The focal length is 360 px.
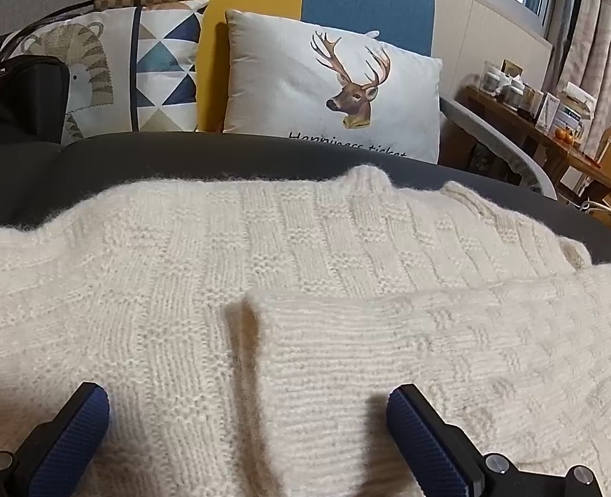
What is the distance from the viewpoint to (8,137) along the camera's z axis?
0.443 meters

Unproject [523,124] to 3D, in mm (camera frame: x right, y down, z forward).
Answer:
(767, -444, 1013)

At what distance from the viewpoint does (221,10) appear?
0.637m

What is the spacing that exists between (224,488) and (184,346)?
0.209ft

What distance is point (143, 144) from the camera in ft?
0.892

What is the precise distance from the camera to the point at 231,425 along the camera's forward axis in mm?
121

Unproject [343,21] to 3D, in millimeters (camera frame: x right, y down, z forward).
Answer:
(119, -567, 754)

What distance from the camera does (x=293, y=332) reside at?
0.147 meters

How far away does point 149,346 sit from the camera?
0.138 metres

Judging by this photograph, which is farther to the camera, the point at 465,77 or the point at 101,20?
the point at 465,77

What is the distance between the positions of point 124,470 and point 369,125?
0.756 m

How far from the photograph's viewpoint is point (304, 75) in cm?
66.4

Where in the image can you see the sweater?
(114, 307)

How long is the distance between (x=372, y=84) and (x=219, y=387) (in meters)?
0.741

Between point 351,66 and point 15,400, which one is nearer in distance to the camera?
point 15,400

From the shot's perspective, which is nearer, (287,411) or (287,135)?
(287,411)

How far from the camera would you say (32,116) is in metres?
0.436

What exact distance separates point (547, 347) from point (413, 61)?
2.568 ft
